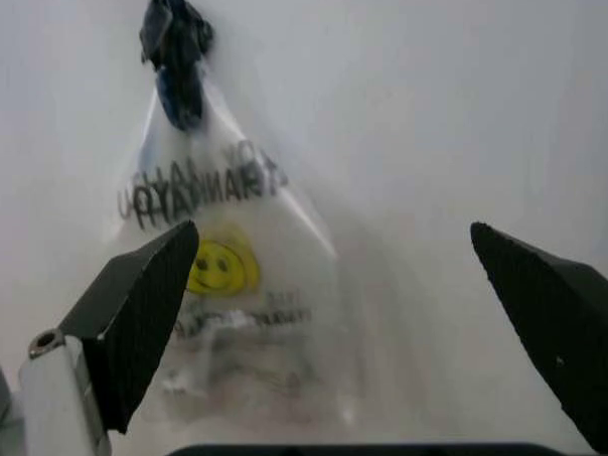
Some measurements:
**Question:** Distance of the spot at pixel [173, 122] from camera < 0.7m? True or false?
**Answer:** True

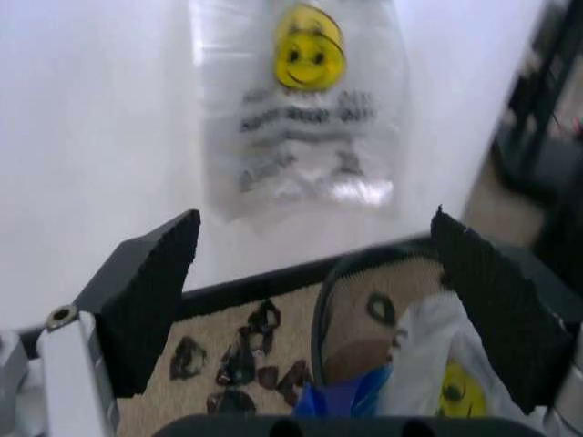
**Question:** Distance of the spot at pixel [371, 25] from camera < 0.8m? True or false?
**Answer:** True

